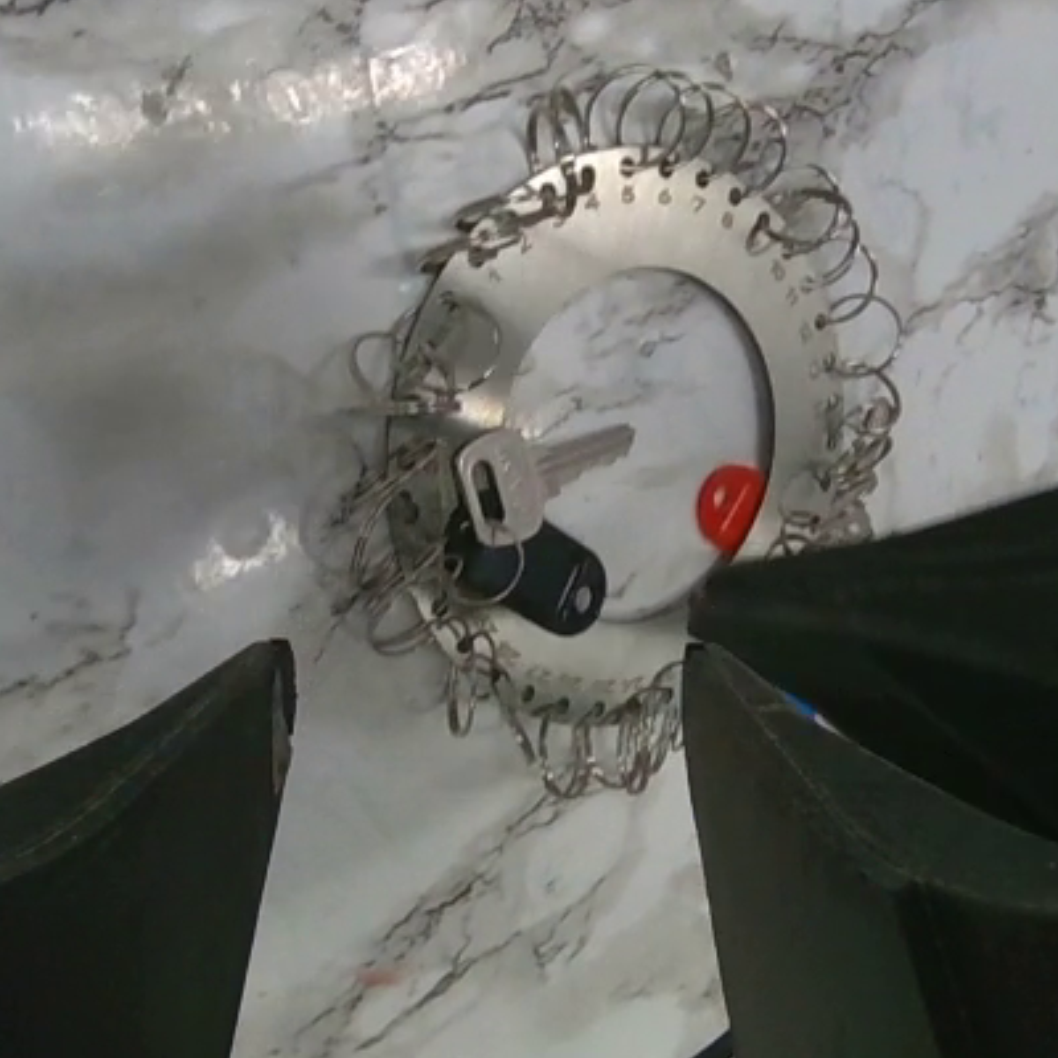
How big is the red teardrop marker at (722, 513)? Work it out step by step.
Real size ≈ 2.2 cm
Edge pixels: (709, 541), (746, 467)
Apparent size = sqrt((746 - 709)^2 + (541 - 467)^2) = 83 px
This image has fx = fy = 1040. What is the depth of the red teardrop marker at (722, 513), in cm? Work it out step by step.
Depth = focal length * real size / apparent size = 1040 * 2.2 / 83 = 27.6 cm
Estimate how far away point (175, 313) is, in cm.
18.7
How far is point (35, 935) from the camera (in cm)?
7.2
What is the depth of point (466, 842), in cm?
24.9
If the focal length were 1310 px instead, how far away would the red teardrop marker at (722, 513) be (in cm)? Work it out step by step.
Depth = focal length * real size / apparent size = 1310 * 2.2 / 83 = 34.7 cm
